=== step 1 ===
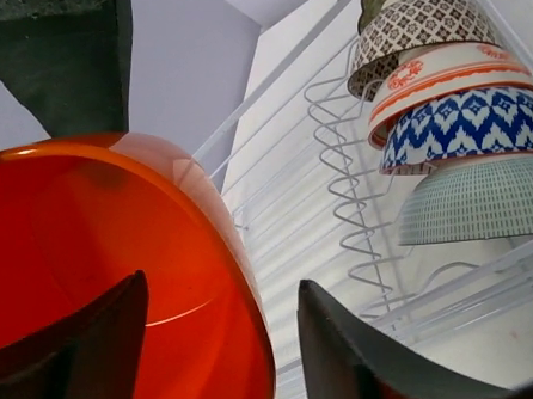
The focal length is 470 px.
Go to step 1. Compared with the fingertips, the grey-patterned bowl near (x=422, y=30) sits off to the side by 126mm right.
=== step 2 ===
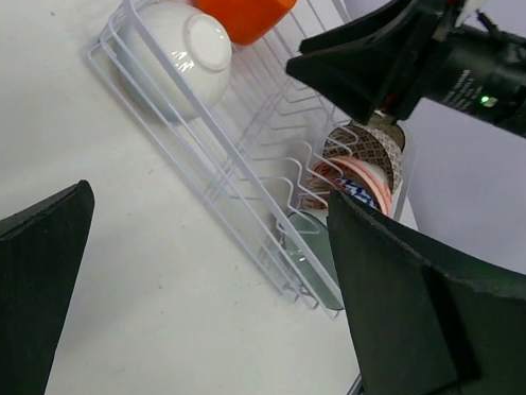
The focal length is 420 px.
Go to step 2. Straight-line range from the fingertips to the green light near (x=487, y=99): 231mm.
